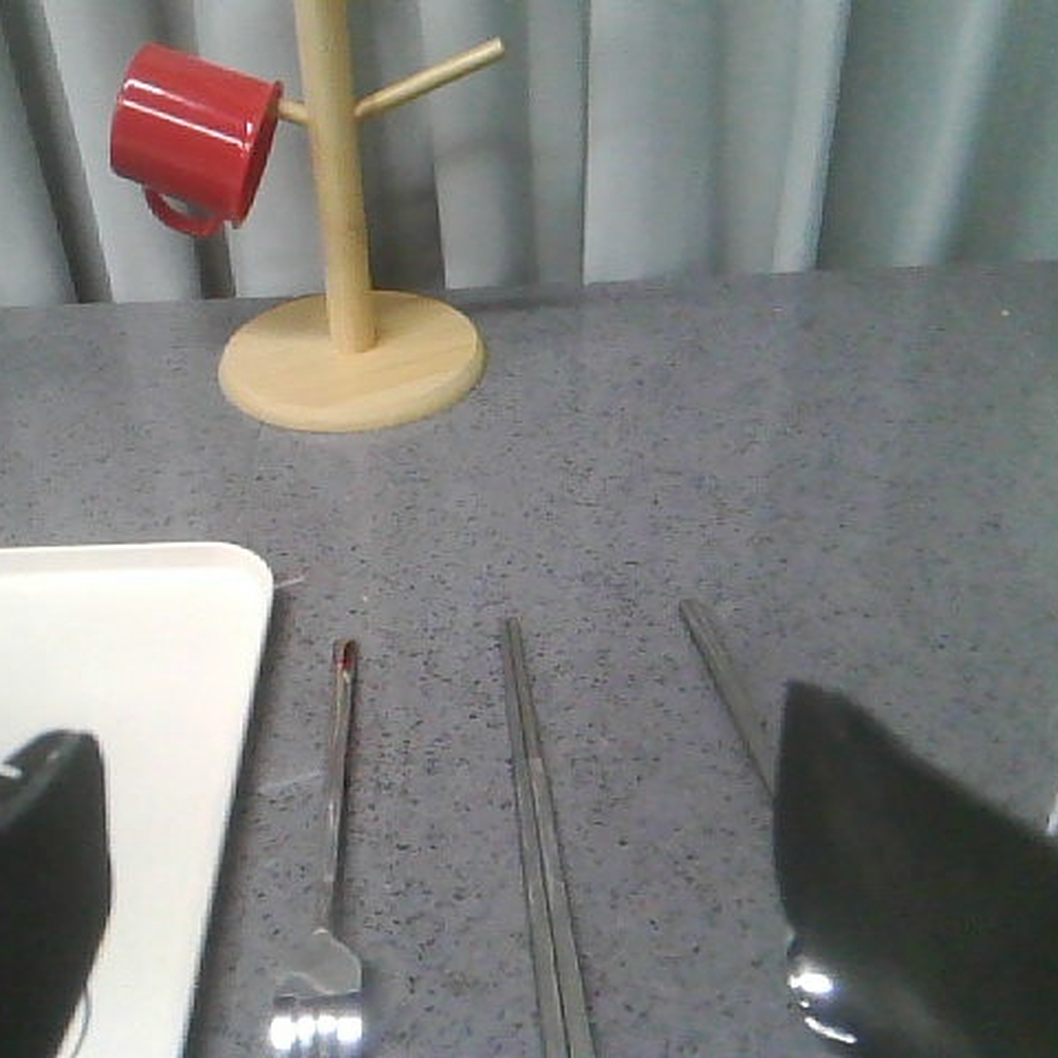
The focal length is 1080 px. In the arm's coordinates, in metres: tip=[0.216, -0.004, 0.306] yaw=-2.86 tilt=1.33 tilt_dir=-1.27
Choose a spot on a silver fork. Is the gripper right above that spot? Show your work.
Silver fork: at (318, 1019)
Spot straight below the gripper: below the image
Gap right in the image ≈ -0.053 m
Gap up in the image ≈ 0.092 m
Image right, in the arm's axes = (cos(yaw), sin(yaw)) = (cos(-2.86), sin(-2.86)) = (-0.961, -0.278)
Image up, in the arm's axes = (-sin(yaw), cos(yaw)) = (0.278, -0.961)
Move = gap right × image right + gap up × image up = -0.053 × (-0.961, -0.278) + 0.092 × (0.278, -0.961) = (0.077, -0.074) m
Target = tip + move = (0.216, -0.004) + (0.077, -0.074) = (0.293, -0.078) m
Distance to move = √(0.077² + (-0.074)²) = 0.107 m
Lined up (within 0.02 m)? 0.107 ≥ 0.02, so no
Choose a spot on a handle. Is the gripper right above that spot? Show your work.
Handle: at (342, 655)
Spot straight below the gripper: below the image
Gap right in the image ≈ -0.056 m
Gap up in the image ≈ 0.237 m
Image right, in the arm's axes = (cos(yaw), sin(yaw)) = (cos(-2.86), sin(-2.86)) = (-0.961, -0.278)
Image up, in the arm's axes = (-sin(yaw), cos(yaw)) = (0.278, -0.961)
Move = gap right × image right + gap up × image up = -0.056 × (-0.961, -0.278) + 0.237 × (0.278, -0.961) = (0.120, -0.212) m
Target = tip + move = (0.216, -0.004) + (0.120, -0.212) = (0.336, -0.216) m
Distance to move = √(0.120² + (-0.212)²) = 0.244 m
Lined up (within 0.02 m)? 0.244 ≥ 0.02, so no
